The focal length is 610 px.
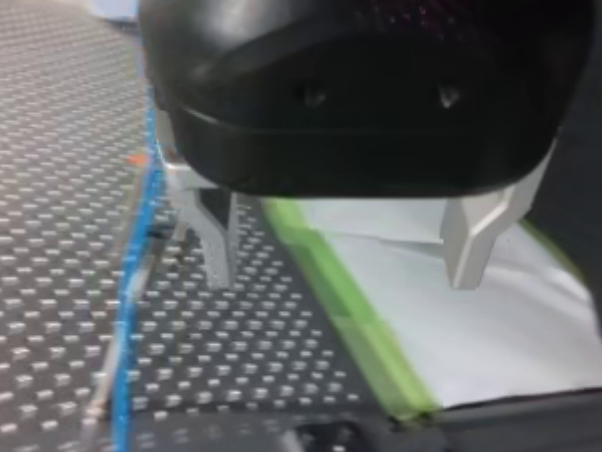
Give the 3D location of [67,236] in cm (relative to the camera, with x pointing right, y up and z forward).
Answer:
(-16.8, -0.7, 43.9)

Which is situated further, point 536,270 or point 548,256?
point 548,256

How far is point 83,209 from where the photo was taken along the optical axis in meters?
0.47

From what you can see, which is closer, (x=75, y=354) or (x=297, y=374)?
(x=75, y=354)

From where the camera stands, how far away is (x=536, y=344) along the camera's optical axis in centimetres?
59.3

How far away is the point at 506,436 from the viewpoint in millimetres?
465

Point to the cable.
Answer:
(127, 284)

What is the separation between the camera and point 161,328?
401 mm

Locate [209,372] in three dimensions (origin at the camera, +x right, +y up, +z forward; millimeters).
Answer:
(-58, -94, 388)

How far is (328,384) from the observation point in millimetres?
423

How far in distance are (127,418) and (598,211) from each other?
25.50 inches

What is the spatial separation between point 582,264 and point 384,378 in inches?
17.69

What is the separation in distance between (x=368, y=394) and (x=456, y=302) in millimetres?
199

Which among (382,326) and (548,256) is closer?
(382,326)

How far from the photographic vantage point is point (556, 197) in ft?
2.72

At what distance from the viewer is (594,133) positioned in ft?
2.55

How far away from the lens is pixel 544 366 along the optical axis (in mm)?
564

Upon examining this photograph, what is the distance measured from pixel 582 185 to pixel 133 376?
0.65 meters
